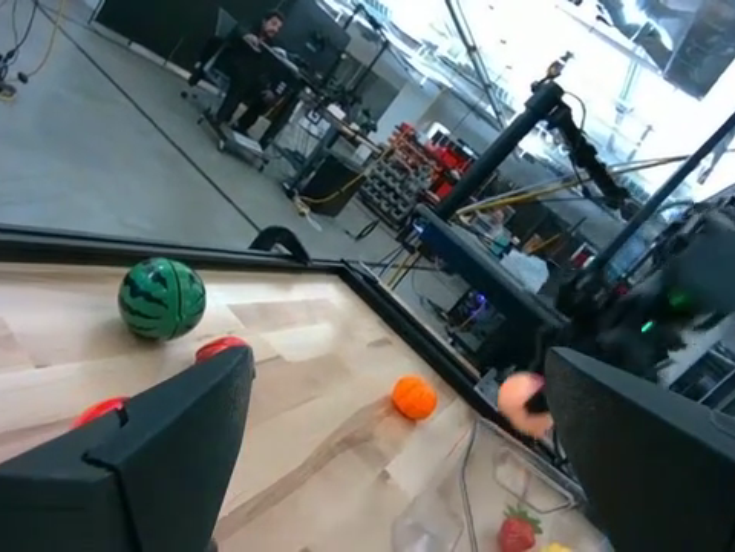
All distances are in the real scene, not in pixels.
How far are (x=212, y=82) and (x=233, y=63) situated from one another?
0.25 meters

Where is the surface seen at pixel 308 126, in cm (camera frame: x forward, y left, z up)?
(410.6, 49.3, 123.6)

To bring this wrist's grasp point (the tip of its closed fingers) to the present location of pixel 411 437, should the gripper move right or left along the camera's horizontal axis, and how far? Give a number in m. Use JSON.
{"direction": "right", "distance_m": 0.030}

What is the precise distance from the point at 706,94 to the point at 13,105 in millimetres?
4172

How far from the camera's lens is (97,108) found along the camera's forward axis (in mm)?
2752

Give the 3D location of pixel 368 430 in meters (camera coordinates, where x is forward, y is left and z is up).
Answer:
(0.390, 0.000, -0.121)

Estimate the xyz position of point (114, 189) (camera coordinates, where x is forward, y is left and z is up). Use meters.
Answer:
(2.170, 1.129, 0.385)

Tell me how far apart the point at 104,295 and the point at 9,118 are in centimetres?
234.9

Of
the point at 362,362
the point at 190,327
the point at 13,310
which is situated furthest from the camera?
the point at 362,362

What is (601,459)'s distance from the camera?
0.09m

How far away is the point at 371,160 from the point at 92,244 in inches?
145.79

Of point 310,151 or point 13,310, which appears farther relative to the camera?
point 310,151

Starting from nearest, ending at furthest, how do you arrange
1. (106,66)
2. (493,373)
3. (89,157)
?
(493,373) < (89,157) < (106,66)

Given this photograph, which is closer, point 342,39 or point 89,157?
point 89,157

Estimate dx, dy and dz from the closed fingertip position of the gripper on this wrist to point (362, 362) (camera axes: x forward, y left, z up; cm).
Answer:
(42.1, 1.4, -7.2)

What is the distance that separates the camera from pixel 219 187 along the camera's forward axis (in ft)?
9.65

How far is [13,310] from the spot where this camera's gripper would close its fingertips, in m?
0.26

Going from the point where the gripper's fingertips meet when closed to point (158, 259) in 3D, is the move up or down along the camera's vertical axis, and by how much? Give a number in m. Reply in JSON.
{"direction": "up", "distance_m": 0.032}

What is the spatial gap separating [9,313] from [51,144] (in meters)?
2.30

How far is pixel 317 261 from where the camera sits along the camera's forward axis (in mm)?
732

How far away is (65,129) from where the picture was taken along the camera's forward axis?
2323 mm

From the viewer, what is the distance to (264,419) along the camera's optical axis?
1.068ft

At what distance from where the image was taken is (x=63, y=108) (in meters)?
2.48

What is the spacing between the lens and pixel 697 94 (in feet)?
11.45

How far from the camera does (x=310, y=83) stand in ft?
12.56

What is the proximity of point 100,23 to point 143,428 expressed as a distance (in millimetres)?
4664

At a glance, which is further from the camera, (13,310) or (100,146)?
(100,146)
